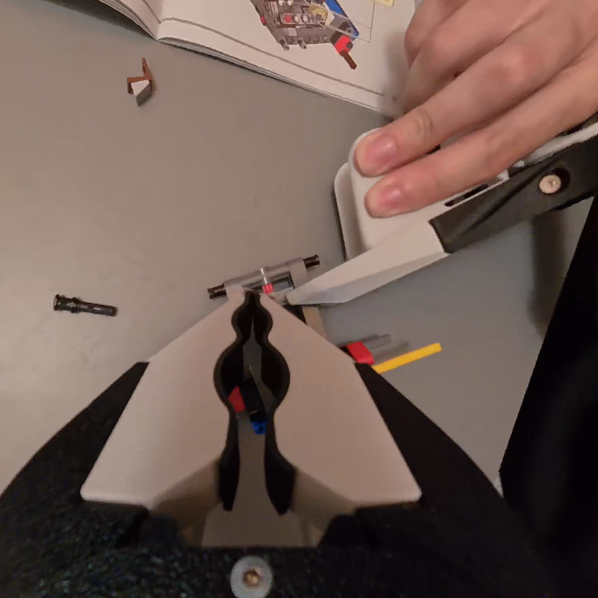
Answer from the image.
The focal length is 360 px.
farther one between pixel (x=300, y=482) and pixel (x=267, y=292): pixel (x=267, y=292)
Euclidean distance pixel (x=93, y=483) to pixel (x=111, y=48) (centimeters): 18.8
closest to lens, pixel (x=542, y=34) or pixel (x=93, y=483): pixel (x=93, y=483)
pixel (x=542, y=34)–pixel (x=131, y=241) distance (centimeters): 16.4
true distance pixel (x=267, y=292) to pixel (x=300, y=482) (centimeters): 11.2
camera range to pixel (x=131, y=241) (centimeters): 16.0
